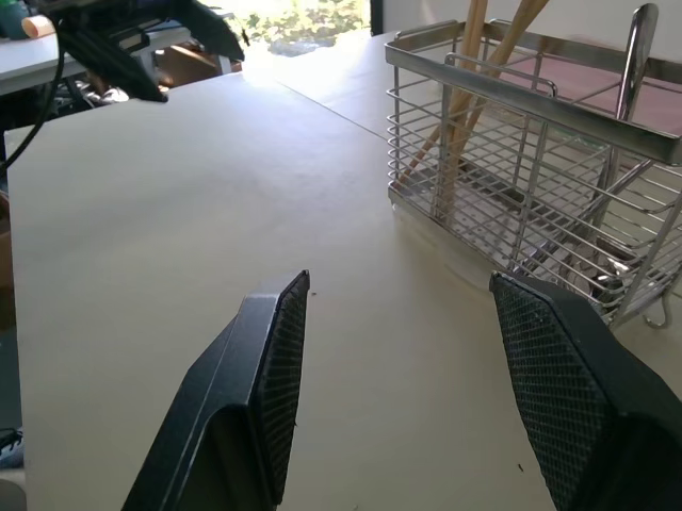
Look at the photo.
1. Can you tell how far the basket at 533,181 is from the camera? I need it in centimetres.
23.9 centimetres
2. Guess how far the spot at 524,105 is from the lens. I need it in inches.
8.1 inches
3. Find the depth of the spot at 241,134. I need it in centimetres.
54.2 centimetres
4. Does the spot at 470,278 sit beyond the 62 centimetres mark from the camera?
nope
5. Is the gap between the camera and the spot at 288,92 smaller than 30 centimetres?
nope
